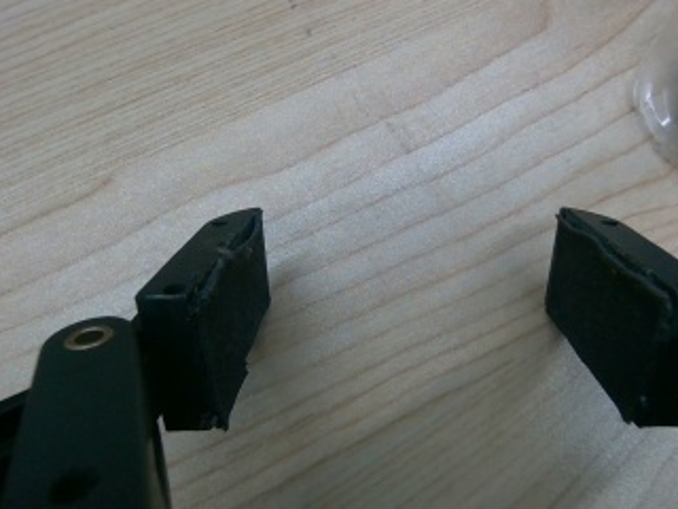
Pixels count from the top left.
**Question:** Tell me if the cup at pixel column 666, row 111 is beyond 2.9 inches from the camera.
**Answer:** Yes.

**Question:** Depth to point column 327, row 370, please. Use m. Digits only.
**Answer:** 0.100

